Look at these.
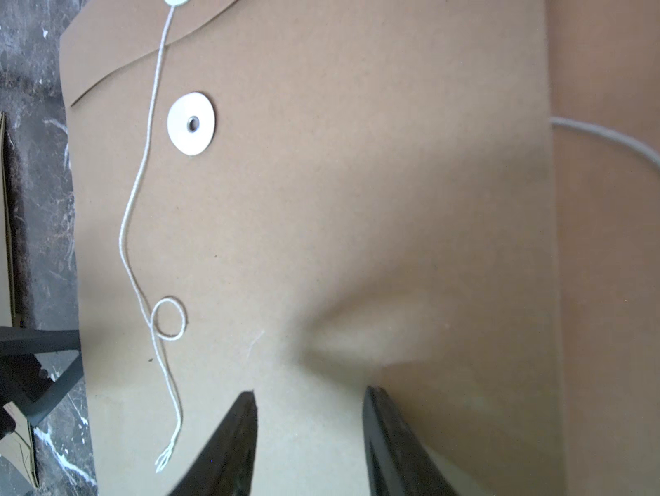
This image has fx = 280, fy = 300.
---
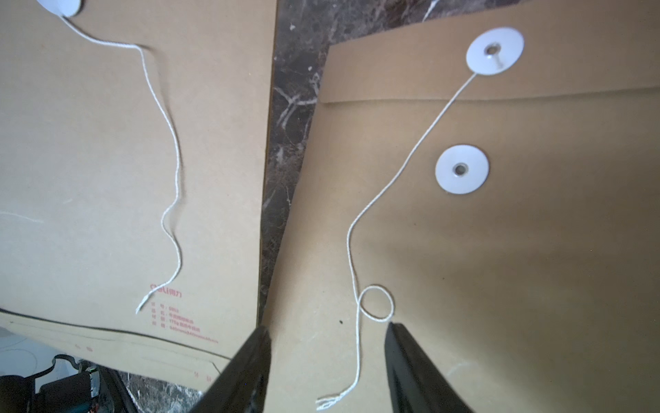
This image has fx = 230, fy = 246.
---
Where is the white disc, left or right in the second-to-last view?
Left
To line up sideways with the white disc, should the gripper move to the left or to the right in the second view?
Right
